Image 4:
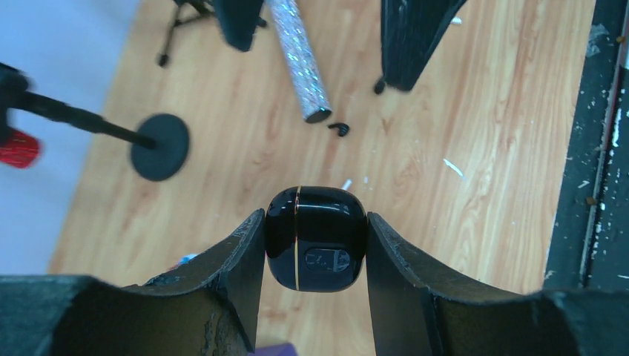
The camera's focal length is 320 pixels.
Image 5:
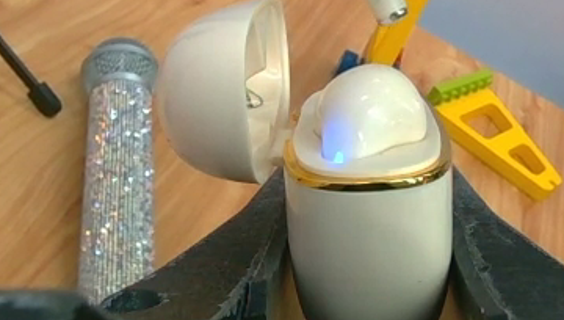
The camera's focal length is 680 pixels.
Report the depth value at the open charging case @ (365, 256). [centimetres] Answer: The estimated depth of the open charging case @ (365, 256) from the camera is 8.2 cm.
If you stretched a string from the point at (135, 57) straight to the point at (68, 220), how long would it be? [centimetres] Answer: Taking depth into account, the point at (135, 57) and the point at (68, 220) are 11.4 cm apart.
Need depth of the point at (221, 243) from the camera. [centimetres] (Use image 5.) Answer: Looking through the camera, the point at (221, 243) is about 9.9 cm away.
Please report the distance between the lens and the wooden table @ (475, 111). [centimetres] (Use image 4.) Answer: Measured from the camera, the wooden table @ (475, 111) is 38.6 cm away.
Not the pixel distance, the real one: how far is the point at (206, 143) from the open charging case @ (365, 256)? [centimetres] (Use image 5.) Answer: Taking depth into account, the point at (206, 143) and the open charging case @ (365, 256) are 3.8 cm apart.
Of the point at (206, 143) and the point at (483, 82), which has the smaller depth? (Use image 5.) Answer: Of the two, the point at (206, 143) and the point at (483, 82), the one nearest the camera is the point at (206, 143).
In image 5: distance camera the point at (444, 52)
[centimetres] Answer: The camera is separated from the point at (444, 52) by 72.6 cm.
